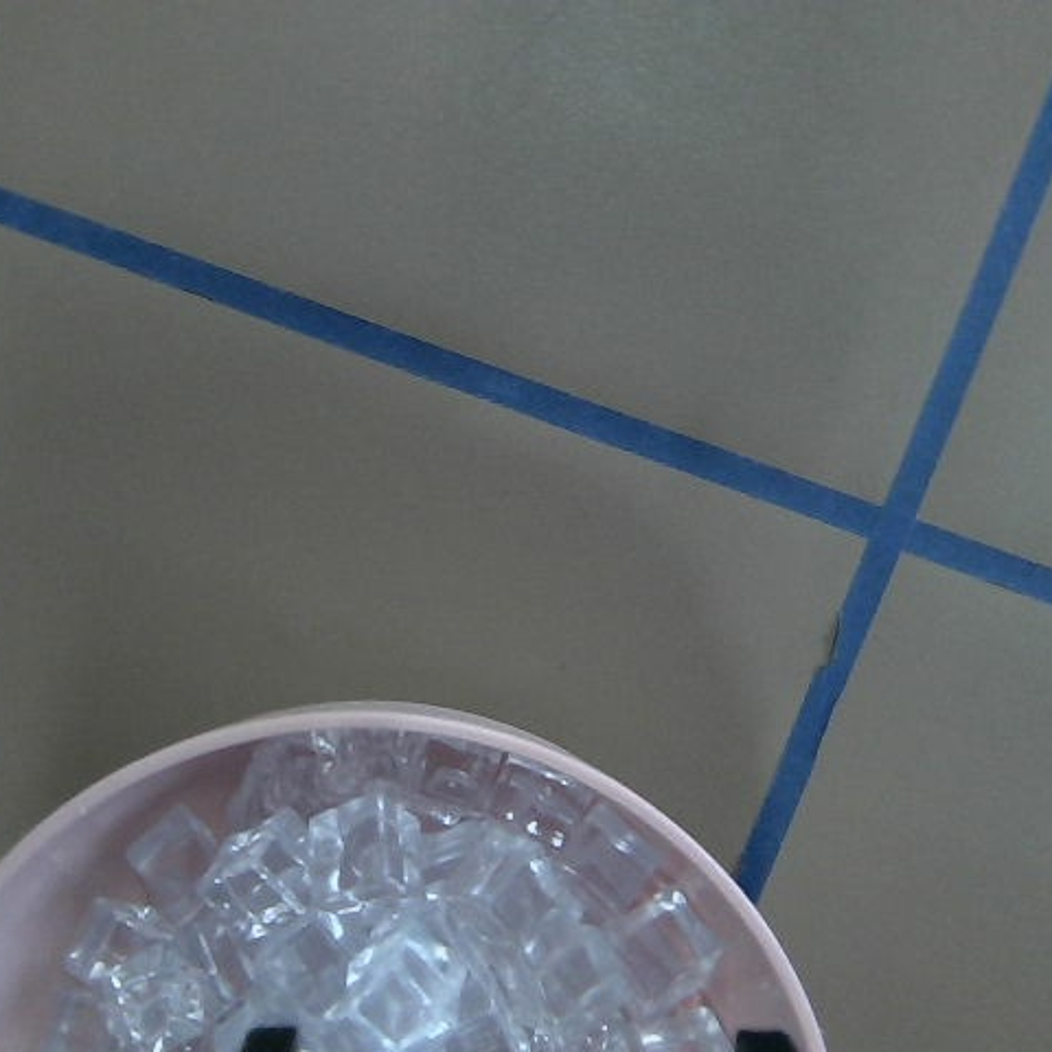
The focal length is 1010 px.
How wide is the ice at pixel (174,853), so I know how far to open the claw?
0.9 inches.

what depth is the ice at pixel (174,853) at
10.4 inches.

